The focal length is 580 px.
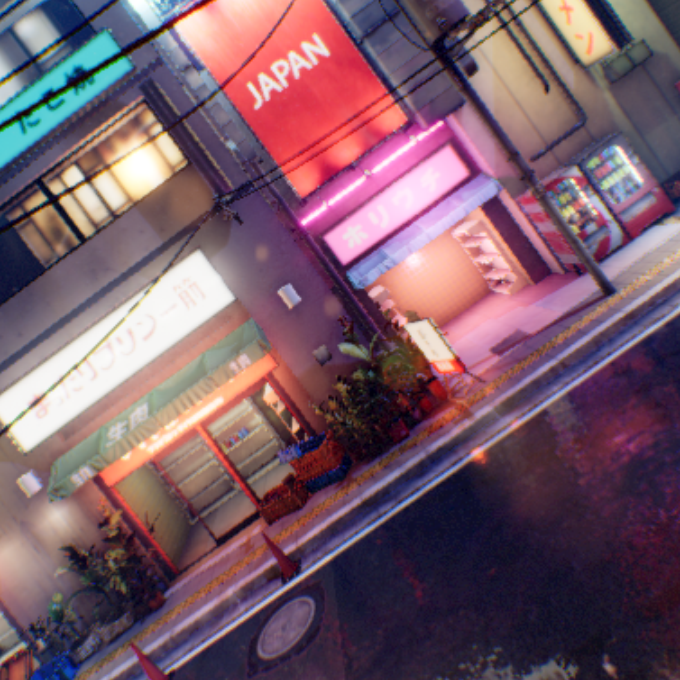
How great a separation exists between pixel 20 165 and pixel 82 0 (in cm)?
346

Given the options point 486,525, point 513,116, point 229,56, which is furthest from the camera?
point 513,116

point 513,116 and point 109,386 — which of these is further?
point 513,116

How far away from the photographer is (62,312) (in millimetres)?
11275

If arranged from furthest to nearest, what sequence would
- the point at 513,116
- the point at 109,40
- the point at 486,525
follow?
the point at 513,116, the point at 109,40, the point at 486,525

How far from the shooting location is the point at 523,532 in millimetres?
7498

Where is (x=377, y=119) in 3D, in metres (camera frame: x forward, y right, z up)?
(12.66, 0.83, 5.01)

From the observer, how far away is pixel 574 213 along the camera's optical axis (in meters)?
13.0

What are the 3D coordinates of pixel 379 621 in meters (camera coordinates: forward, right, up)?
(7.76, 0.45, -3.47)

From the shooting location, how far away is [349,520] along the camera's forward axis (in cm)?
1044

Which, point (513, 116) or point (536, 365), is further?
point (513, 116)

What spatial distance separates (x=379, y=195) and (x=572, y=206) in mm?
4214

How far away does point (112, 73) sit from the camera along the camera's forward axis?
10.5 metres

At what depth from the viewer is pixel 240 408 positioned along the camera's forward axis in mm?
15229

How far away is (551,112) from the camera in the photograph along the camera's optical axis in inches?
519

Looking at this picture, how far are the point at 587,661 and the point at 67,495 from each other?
30.4 ft

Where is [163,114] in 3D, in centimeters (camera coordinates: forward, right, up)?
(1001, -328, 418)

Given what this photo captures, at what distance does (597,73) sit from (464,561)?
36.9 ft

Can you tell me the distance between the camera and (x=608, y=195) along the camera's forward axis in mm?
12830

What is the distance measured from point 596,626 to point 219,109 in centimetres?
1111

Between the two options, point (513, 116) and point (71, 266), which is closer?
point (71, 266)

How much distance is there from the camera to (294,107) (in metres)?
12.5

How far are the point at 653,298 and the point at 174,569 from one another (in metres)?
10.8
